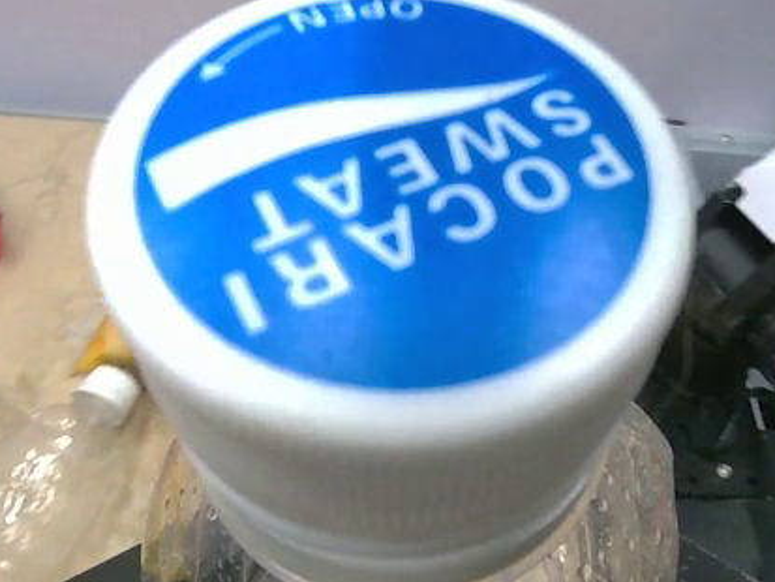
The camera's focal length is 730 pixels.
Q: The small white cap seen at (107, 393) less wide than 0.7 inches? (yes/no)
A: No
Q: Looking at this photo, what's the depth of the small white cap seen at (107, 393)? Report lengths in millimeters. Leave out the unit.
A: 427
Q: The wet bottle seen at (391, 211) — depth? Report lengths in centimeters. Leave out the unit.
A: 4.4
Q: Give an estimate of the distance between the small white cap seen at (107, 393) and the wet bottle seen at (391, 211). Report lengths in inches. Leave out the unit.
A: 17.2
